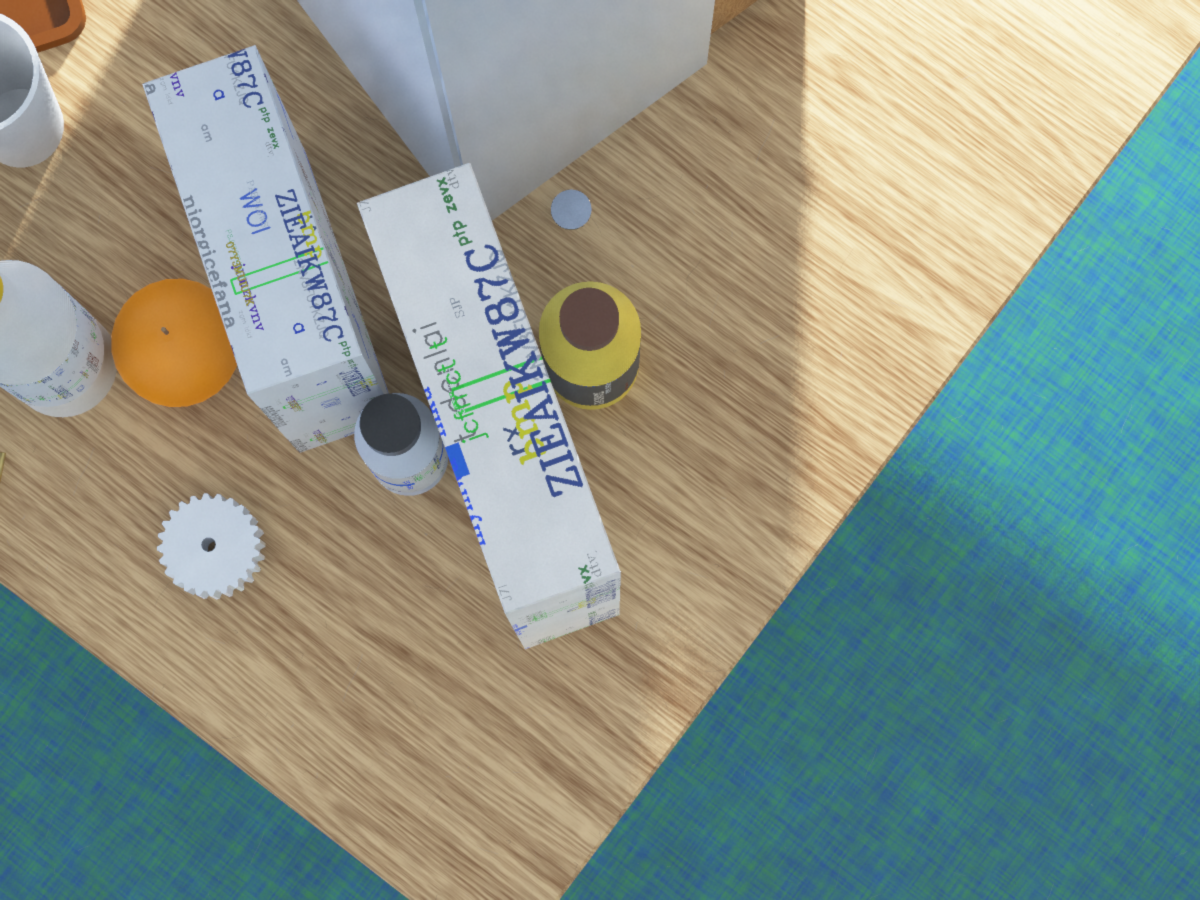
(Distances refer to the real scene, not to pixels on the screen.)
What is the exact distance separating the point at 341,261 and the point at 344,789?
28.5 centimetres

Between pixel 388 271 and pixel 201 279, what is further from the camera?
pixel 201 279

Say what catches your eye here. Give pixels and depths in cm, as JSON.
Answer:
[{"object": "gear", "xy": [196, 539], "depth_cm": 145.1}]

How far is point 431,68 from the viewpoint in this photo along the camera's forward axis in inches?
46.05

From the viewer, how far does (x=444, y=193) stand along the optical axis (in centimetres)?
122.0

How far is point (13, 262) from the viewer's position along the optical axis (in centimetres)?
134.8

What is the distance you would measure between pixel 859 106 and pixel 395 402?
0.336 meters

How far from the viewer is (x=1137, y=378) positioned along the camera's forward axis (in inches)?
83.89

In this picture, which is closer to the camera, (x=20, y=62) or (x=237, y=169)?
(x=237, y=169)

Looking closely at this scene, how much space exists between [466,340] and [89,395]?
32.8 centimetres

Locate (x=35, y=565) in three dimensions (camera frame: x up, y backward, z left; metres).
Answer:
(-0.063, -1.474, 0.308)

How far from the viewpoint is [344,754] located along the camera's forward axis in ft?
4.789

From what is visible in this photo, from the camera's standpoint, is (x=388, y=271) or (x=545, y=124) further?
(x=545, y=124)

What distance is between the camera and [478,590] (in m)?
1.471

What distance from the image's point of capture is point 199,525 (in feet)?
4.765

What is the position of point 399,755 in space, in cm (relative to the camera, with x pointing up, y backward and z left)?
(-16.5, -145.9, 10.8)

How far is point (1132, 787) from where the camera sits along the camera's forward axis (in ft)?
6.854

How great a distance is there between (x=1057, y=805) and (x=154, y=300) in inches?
37.43
